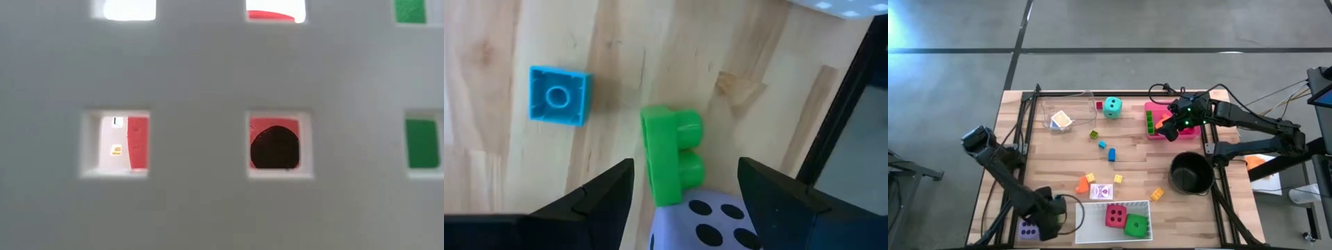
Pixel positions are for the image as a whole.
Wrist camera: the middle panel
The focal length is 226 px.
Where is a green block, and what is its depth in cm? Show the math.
Pixel: (669, 161)
Endpoints: (670, 109), (679, 203)
Apparent size = sqrt((679 - 670)**2 + (203 - 109)**2) = 94 px
Actual size ~ 6.4 cm
Depth = focal length * actual size / apparent size = 226 * 6.4 / 94 = 15.4 cm
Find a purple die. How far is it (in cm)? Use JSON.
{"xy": [705, 222], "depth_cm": 14.3}
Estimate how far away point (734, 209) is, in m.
0.163
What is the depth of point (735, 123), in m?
0.171
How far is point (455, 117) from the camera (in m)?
0.152
